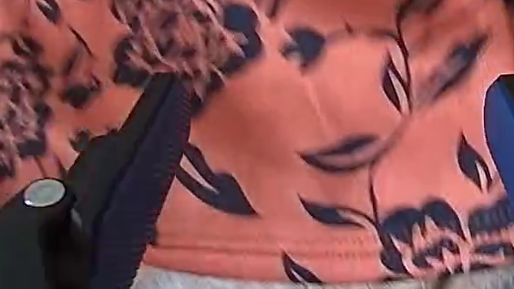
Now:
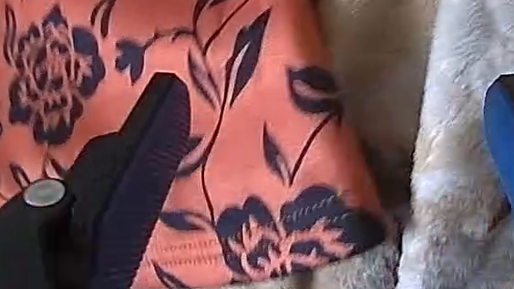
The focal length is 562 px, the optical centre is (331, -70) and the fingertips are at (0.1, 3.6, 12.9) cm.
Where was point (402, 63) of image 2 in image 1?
out of view
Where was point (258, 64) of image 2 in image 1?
[469, 78]
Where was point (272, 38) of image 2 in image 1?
[491, 58]
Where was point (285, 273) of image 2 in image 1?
[457, 272]
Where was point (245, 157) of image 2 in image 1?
[433, 161]
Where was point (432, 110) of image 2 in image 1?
out of view
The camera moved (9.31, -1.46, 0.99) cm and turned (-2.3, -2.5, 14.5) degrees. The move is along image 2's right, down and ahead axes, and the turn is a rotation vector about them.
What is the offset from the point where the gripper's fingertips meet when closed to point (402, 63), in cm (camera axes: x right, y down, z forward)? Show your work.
Same point in image 1: out of view, so can't triangulate
Depth ≈ 17.9 cm
Right of the camera = (x − centre x) × depth / focal length = (402 − 331) × 17.9 / 562 = 2.3 cm
Down from the camera = (y − centre y) × depth / focal length = (63 − (-70)) × 17.9 / 562 = 4.2 cm
From the fingertips = (right, down, depth) − fingertips = (2.3, 4.2, 17.9) − (0.1, 3.6, 12.9) = (2.2, 0.6, 5.0) cm
Is that point where the fingertips would close? no
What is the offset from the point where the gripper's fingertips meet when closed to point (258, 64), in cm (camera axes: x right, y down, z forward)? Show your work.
Same point in image 1: (469, 78)
Lens distortion: small
Without the rotation = (469, 78) rotated by (2.3, 2.5, -14.5) degrees = (524, 14)
Disparity in x = 524 − 258 = 266 px
Pixels from centre = 524 − 331 = 193 px
Depth = (focal length × move right − pixels from centre × move ahead) / disparity = (562 × 9.31 − 193 × 0.99) / 266 = (5232.22 − 191.07) / 266 = 5041.15 / 266 = 19.0 cm
Right of the camera = (x − centre x) × depth / focal length = (258 − 331) × 19.0 / 562 = -2.5 cm
Down from the camera = (y − centre y) × depth / focal length = (64 − (-70)) × 19.0 / 562 = 4.5 cm
From the fingertips = (right, down, depth) − fingertips = (-2.5, 4.5, 19.0) − (0.1, 3.6, 12.9) = (-2.6, 0.9, 6.1) cm
Is that point where the fingertips would close? no
